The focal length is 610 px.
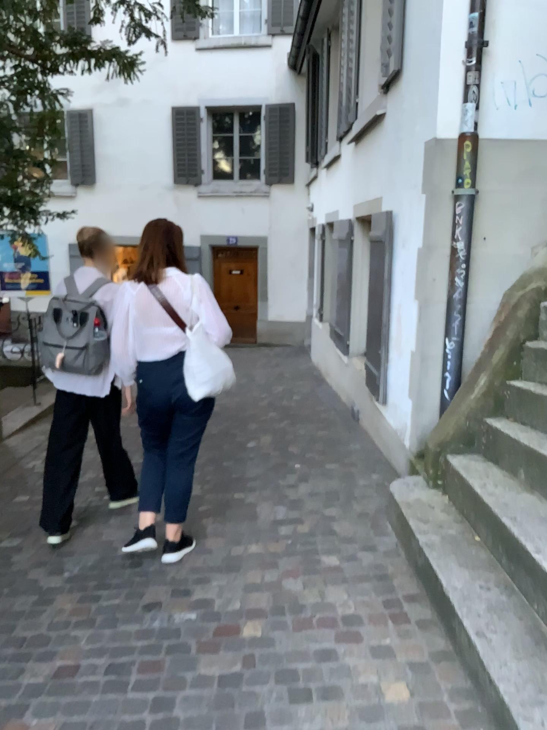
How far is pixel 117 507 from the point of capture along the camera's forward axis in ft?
12.4

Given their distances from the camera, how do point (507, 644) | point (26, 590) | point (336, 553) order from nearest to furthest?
point (507, 644) < point (26, 590) < point (336, 553)

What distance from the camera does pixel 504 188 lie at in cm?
356

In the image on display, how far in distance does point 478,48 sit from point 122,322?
243cm

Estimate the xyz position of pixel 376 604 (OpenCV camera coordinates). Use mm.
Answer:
(441, 1051, 2600)

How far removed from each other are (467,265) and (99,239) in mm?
2081

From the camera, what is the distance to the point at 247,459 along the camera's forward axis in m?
4.72

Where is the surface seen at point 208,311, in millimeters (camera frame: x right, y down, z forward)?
(-298, -213, 2834)

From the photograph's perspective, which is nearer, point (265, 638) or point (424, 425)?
point (265, 638)

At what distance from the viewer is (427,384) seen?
386 cm

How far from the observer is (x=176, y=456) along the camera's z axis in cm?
304

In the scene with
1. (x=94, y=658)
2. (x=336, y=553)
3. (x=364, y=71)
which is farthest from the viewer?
(x=364, y=71)

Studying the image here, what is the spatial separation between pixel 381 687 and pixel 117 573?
56.0 inches

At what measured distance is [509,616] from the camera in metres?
2.22

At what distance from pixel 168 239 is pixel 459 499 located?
1918 mm

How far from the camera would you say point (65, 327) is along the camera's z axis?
3.17 metres

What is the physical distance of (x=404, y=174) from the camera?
159 inches

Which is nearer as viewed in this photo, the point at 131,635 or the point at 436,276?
the point at 131,635

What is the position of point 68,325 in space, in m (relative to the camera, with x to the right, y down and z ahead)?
(-1.06, -0.16, 3.17)

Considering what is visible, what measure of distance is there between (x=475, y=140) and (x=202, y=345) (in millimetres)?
1975

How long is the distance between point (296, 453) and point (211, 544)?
5.48ft

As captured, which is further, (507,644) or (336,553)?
(336,553)

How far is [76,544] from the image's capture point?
10.8 feet
